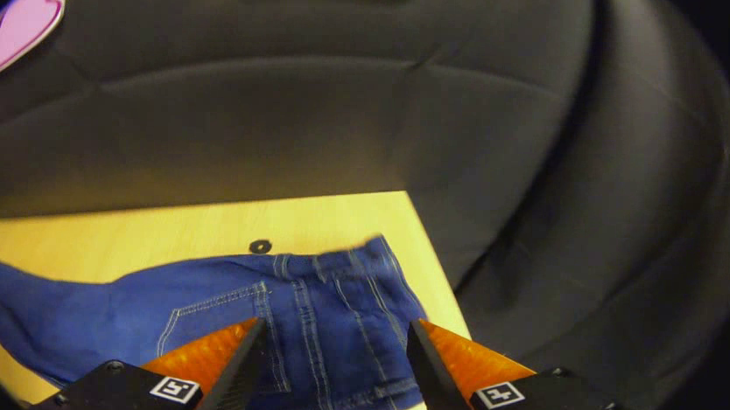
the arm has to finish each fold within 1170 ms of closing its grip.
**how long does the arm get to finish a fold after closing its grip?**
1170 ms

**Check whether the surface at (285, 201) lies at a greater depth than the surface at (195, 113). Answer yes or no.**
yes

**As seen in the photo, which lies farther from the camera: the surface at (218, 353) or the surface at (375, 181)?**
The surface at (375, 181) is more distant.

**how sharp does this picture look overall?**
it's a bit soft and blurry, especially in the background.

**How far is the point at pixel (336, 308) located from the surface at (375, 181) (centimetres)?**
I'd say 20.8 centimetres.

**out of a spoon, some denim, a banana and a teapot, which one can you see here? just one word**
denim

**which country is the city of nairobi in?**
kenya

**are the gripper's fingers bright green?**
no, they're orange.

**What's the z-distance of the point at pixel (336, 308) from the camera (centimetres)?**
About 20.9 centimetres.

